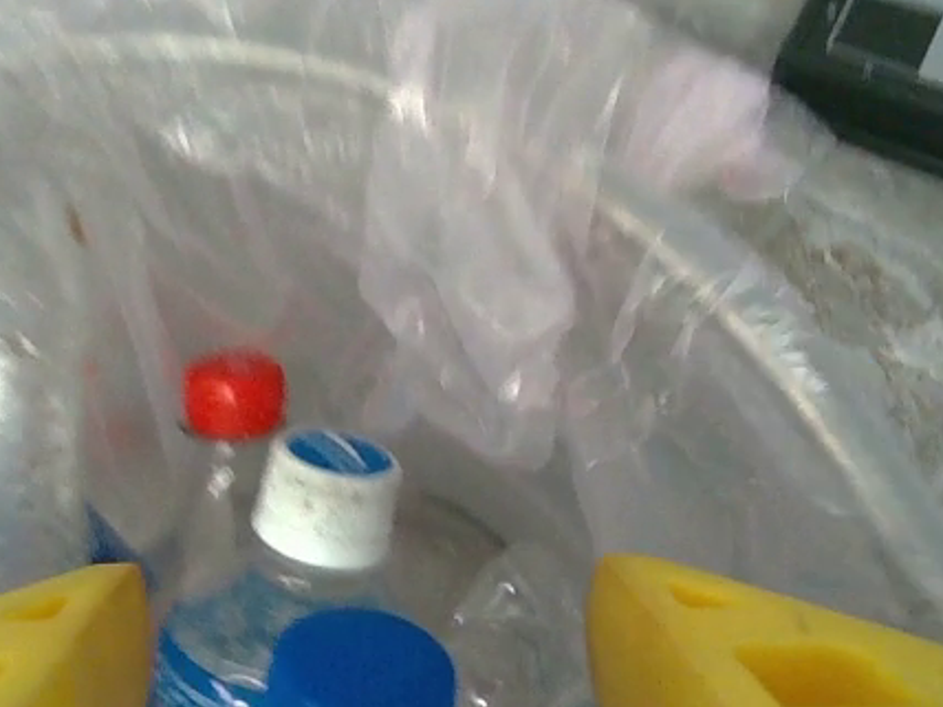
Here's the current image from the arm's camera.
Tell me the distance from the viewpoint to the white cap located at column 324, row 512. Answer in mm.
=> 185
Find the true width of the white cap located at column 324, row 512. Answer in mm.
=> 30
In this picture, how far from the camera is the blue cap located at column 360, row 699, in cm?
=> 12.2
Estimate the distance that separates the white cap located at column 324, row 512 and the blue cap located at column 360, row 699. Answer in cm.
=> 6.3
